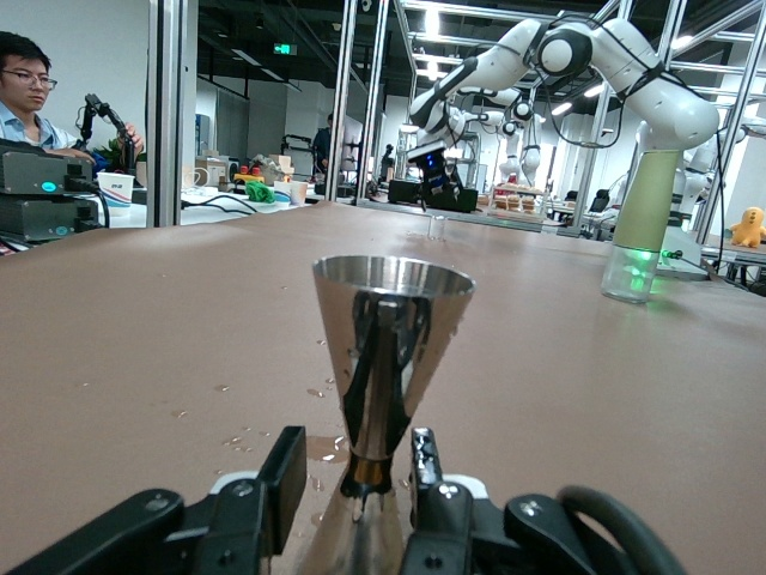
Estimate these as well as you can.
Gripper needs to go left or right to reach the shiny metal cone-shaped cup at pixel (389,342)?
right

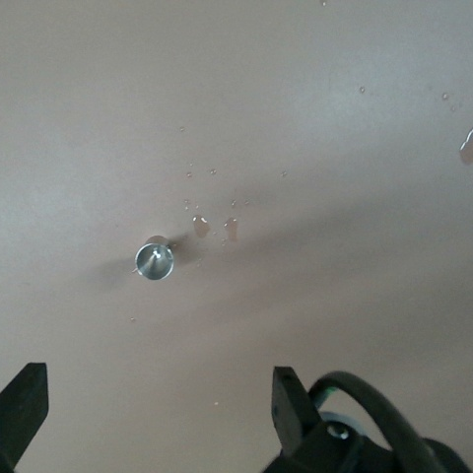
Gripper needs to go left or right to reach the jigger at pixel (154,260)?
left

